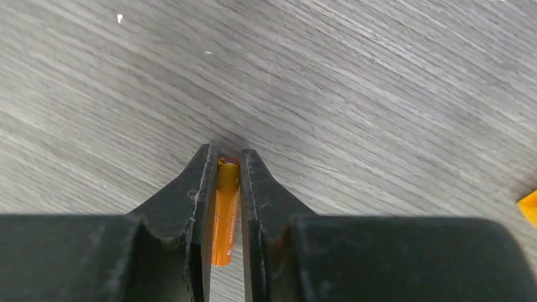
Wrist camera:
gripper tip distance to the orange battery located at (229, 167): 0.015 metres
